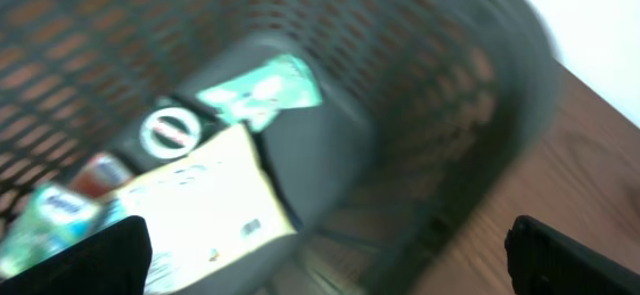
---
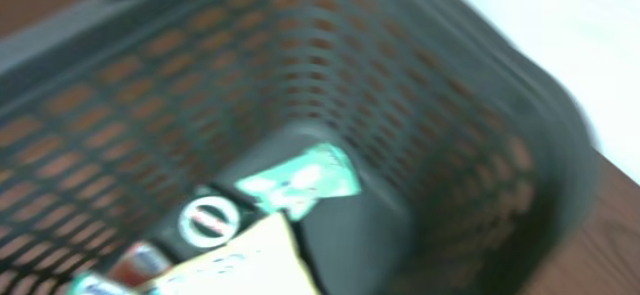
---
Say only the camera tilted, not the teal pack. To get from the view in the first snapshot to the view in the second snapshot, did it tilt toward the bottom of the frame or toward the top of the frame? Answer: toward the top of the frame
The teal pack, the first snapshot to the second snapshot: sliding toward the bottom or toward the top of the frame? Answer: toward the bottom
